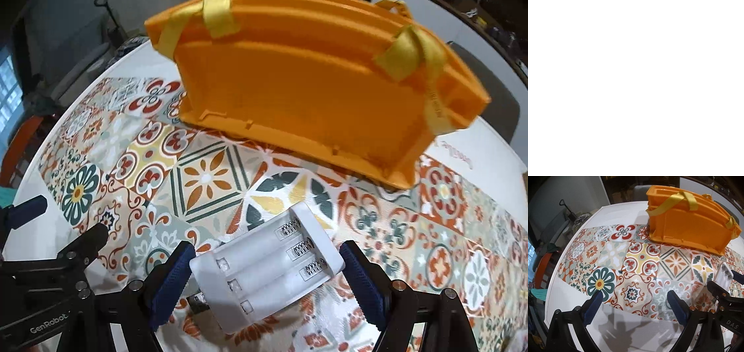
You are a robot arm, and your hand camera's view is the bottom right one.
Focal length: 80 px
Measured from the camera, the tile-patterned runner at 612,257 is 238 millimeters away.
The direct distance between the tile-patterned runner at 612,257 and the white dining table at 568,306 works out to 224 millimeters.
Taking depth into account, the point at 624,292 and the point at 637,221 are 271 millimeters apart.
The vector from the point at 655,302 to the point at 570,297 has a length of 260 millimeters.
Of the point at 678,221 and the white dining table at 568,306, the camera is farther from the white dining table at 568,306.
